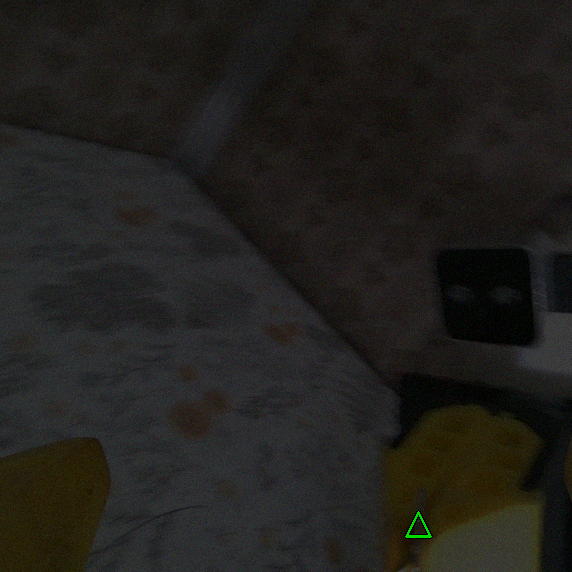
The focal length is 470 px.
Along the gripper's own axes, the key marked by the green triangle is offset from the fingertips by 2.2 centimeters to the right, 3.8 centimeters down and 1.3 centimeters forward.
